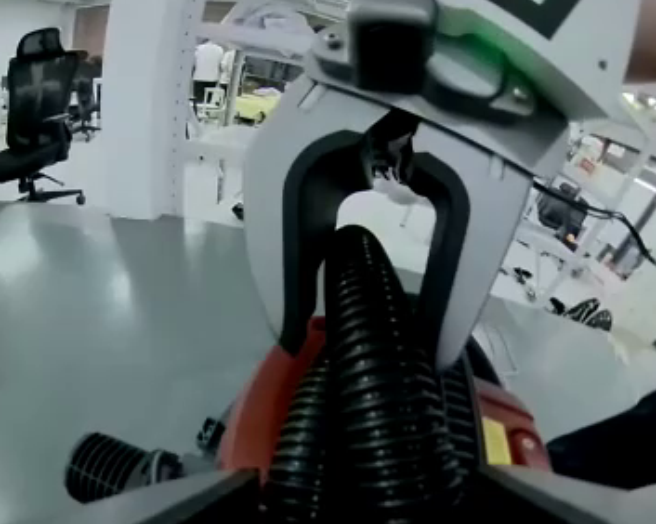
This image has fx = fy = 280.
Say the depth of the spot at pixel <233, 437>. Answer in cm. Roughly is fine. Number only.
12
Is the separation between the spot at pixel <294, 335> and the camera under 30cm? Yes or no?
Yes.
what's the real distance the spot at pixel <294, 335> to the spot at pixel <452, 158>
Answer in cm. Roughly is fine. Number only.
11
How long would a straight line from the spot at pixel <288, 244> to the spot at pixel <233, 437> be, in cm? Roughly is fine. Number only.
10
